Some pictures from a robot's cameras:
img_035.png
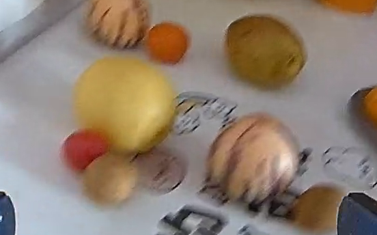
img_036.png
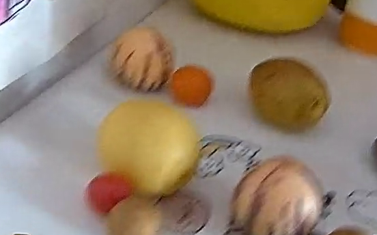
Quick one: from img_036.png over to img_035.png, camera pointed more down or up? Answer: Down.
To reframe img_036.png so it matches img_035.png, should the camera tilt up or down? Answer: Down.
